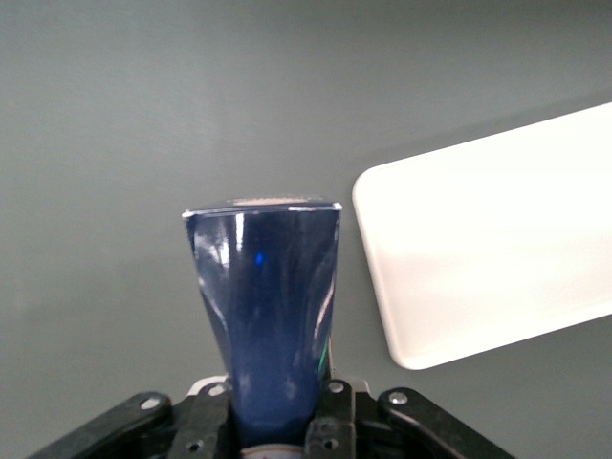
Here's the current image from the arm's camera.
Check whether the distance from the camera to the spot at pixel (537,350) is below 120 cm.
Yes.
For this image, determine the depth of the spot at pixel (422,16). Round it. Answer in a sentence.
Looking through the camera, the spot at pixel (422,16) is about 43 cm away.
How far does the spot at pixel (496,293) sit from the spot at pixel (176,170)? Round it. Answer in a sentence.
The distance separating the spot at pixel (176,170) and the spot at pixel (496,293) is roughly 43 cm.
